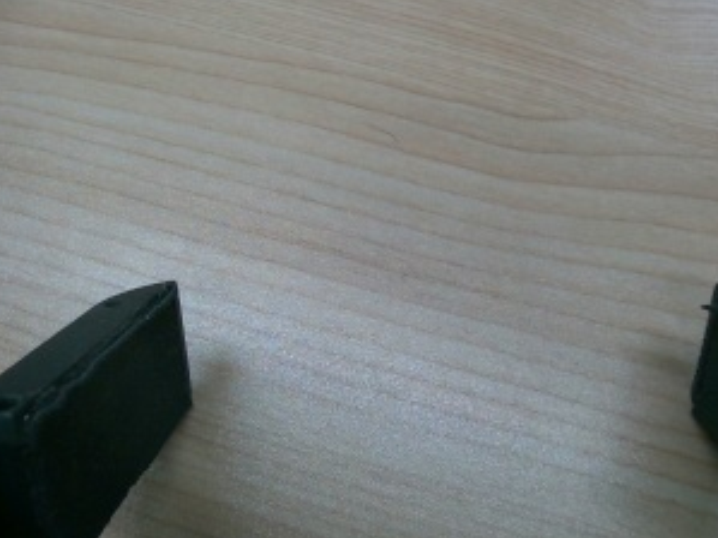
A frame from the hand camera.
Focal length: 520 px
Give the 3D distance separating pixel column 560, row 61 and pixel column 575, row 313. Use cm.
7.0

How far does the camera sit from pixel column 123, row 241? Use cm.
11.5

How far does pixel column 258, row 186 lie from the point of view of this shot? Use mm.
119

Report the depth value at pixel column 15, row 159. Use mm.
127

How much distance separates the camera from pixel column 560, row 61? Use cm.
13.1

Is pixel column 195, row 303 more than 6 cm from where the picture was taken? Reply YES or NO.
YES

